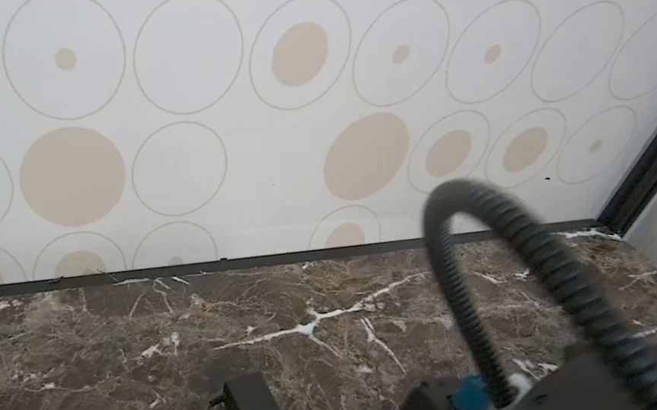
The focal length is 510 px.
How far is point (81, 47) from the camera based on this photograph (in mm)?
416

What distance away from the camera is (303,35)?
20.34 inches

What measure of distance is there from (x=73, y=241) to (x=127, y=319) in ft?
0.36

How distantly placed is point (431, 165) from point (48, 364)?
0.49 m

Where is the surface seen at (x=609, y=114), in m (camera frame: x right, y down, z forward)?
(0.328, -0.097, 0.774)

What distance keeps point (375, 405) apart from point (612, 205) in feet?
1.80

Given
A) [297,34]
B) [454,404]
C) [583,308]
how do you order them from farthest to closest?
1. [297,34]
2. [454,404]
3. [583,308]

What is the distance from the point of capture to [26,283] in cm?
47.7

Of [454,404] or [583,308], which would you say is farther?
[454,404]

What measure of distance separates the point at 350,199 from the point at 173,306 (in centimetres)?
26.0

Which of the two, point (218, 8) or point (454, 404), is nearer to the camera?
point (454, 404)

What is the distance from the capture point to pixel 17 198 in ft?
1.48

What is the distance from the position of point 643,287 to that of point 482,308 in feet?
0.74

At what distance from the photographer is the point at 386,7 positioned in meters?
0.54

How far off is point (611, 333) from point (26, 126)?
44.9cm

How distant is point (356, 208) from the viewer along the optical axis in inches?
26.52

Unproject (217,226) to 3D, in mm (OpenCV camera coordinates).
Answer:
(-131, 24, 586)

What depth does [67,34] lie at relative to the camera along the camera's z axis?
405 mm

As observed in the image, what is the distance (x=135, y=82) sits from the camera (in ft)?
1.50

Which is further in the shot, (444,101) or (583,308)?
(444,101)

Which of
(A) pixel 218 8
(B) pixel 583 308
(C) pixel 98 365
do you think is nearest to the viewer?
(B) pixel 583 308

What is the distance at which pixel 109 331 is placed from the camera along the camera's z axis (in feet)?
1.47

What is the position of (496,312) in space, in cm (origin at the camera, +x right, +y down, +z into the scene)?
(17.3, 11.4, 62.5)
